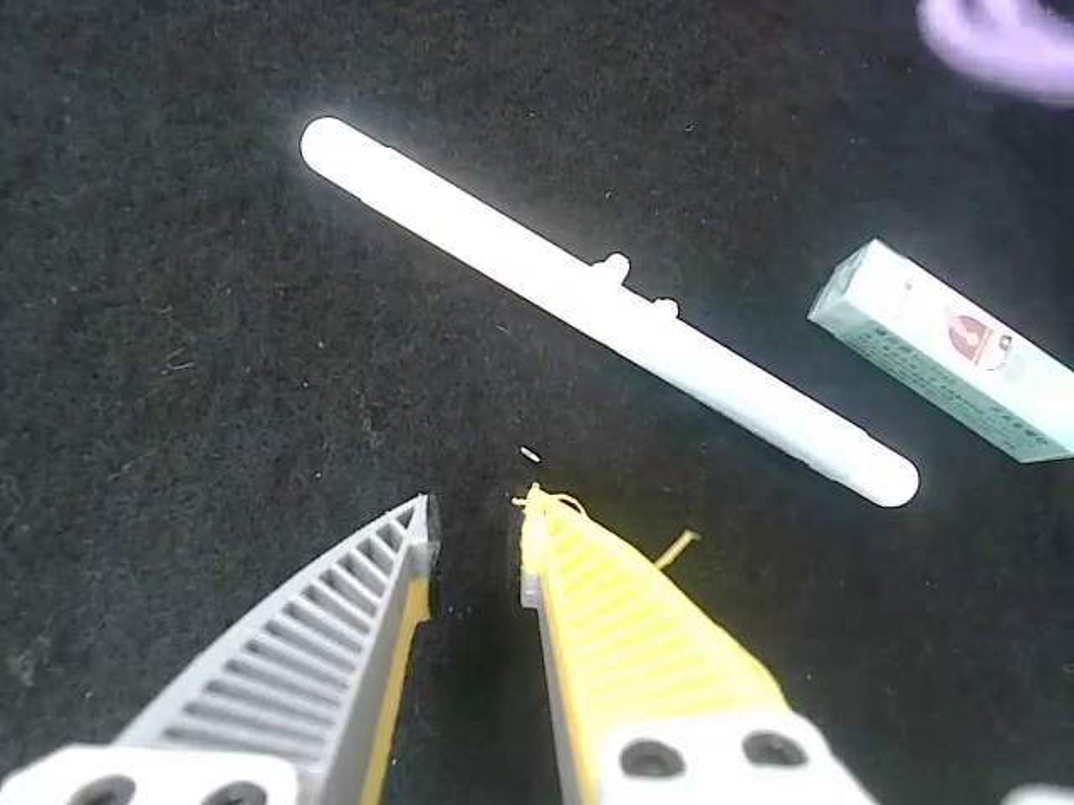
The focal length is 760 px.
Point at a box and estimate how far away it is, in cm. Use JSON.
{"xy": [881, 302], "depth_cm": 15.7}
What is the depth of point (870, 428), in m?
0.164
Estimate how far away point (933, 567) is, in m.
0.159
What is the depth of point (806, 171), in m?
0.176
